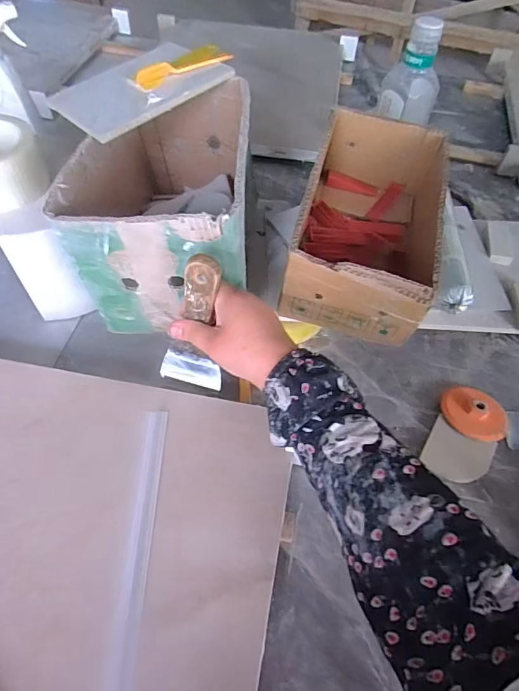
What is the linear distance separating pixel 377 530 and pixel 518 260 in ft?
1.50

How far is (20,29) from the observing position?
958 millimetres

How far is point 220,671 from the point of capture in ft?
1.18

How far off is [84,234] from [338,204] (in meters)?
0.34

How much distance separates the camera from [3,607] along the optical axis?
38.8 centimetres

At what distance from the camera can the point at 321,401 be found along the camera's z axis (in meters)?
0.34

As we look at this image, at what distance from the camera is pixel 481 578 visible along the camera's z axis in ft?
0.86

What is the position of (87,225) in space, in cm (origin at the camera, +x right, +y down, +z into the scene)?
(-15.4, -10.8, 39.4)

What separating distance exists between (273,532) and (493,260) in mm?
440

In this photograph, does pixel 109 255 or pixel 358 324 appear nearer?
pixel 109 255

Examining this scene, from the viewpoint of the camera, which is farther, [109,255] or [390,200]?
[390,200]

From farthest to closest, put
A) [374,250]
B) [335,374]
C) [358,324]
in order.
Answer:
[374,250] → [358,324] → [335,374]

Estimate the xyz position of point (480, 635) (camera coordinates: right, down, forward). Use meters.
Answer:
(0.123, 0.161, 0.244)

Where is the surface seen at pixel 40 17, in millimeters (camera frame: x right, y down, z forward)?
(-504, -755, 1010)

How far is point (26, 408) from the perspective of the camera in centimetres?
48.9

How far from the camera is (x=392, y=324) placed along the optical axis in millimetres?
466

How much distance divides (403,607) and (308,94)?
94.2cm

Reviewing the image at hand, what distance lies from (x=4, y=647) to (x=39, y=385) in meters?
0.25

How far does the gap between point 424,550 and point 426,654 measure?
5.7 cm

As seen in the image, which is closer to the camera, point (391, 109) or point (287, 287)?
point (287, 287)

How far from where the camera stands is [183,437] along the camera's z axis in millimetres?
468

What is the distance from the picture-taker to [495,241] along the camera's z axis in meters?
0.59

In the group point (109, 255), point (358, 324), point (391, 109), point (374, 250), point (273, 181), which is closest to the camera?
point (109, 255)
